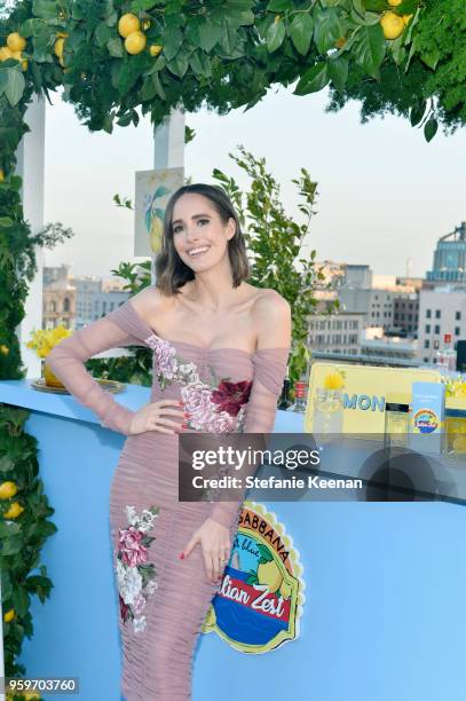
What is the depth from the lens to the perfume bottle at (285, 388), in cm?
282.8
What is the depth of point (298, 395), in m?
2.600
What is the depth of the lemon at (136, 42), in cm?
185.2
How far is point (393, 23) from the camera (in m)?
1.492
